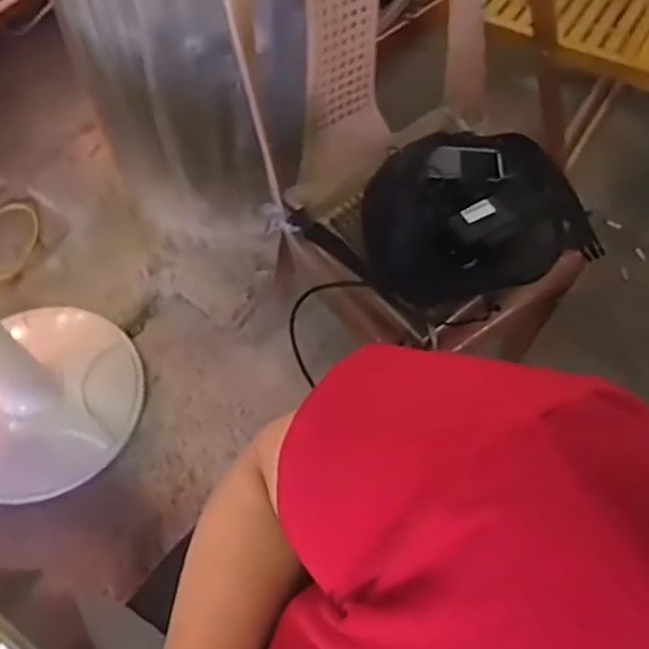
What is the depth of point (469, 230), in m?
0.736
